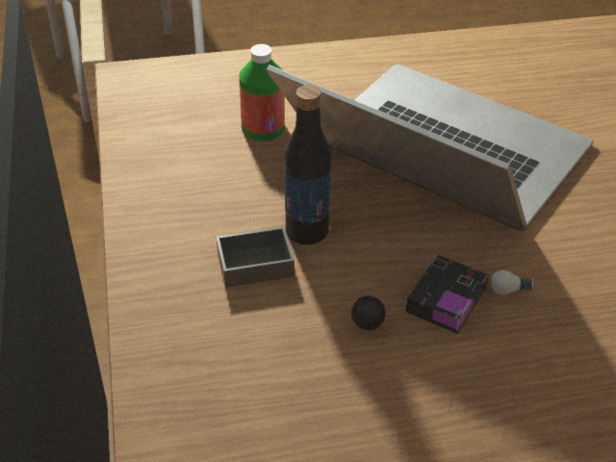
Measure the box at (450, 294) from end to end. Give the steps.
Actual size: about 7.6 cm
Opposite edges: (418, 281), (474, 305)
Size in pixels = sqrt((474 - 418)^2 + (305 - 281)^2) = 61 px
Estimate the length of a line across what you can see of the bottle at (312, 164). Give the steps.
Actual size: about 5.8 cm
Opposite edges: (285, 164), (330, 164)
Size in pixels = 330 - 285 = 45 px
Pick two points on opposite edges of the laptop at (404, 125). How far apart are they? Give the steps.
Actual size: about 45.0 cm
Opposite edges: (270, 74), (560, 186)
Size in pixels = sqrt((560 - 270)^2 + (186 - 74)^2) = 311 px
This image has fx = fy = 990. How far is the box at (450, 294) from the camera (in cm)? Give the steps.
Distance from the camera = focal length * actual size / size in pixels = 990 * 7.6 / 61 = 123.3 cm
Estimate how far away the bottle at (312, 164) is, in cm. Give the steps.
Distance from the camera = focal length * actual size / size in pixels = 990 * 5.8 / 45 = 127.6 cm
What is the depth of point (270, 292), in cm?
127.7
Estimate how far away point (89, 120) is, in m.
3.066
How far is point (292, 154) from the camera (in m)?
1.249
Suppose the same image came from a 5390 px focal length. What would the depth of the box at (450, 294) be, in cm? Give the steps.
Distance from the camera = focal length * actual size / size in pixels = 5390 * 7.6 / 61 = 671.5 cm
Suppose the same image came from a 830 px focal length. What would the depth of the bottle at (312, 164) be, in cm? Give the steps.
Distance from the camera = focal length * actual size / size in pixels = 830 * 5.8 / 45 = 107.0 cm
